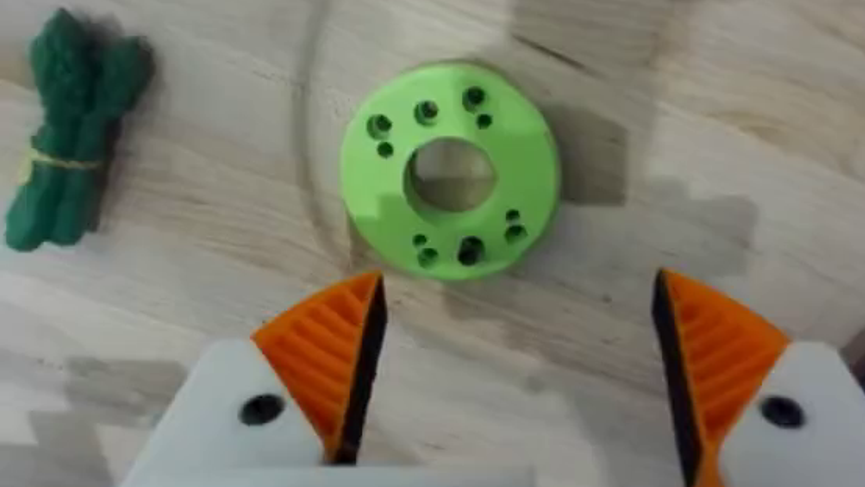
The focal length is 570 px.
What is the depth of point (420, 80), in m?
0.210
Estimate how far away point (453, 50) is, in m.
0.225
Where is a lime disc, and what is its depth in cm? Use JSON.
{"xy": [453, 170], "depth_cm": 24.2}
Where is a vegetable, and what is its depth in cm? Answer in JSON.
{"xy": [71, 125], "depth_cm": 21.6}
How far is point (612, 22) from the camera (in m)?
0.221
